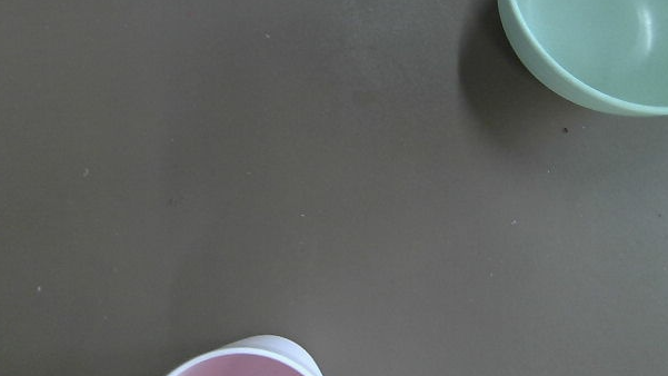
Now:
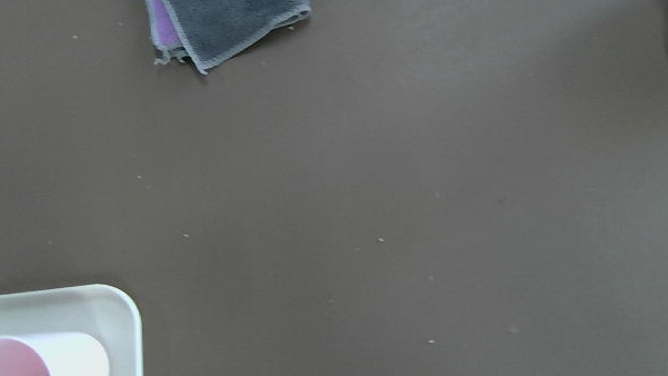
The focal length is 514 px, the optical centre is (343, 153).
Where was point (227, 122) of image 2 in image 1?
out of view
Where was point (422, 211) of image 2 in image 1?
[57, 191]
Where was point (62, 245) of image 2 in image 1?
out of view
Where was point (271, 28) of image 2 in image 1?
out of view
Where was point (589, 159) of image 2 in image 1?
[311, 171]
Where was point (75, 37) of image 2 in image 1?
out of view
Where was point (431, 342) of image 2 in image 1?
out of view
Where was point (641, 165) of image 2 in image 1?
[379, 196]
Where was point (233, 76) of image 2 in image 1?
out of view
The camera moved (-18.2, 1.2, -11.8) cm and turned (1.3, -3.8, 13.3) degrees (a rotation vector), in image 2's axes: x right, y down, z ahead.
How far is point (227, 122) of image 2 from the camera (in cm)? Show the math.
Match in image 1: out of view, so can't triangulate
Depth: about 41.6 cm
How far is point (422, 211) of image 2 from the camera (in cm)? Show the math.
Match in image 1: (57, 191)
Lens distortion: small
With the camera's turn undone = (57, 191) rotated by (-1.3, 3.8, -13.3) degrees = (116, 260)
Disparity in x = 116 - 422 = -306 px
Pixels from centre = 116 - 343 = -227 px
Depth = (focal length * move right - pixels from centre * move ahead) / disparity = (514 * (-18.2) - (-227) * (-11.8)) / (-306) = (-9354.8 - 2678.6) / (-306) = -12033.4 / (-306) = 39.3 cm
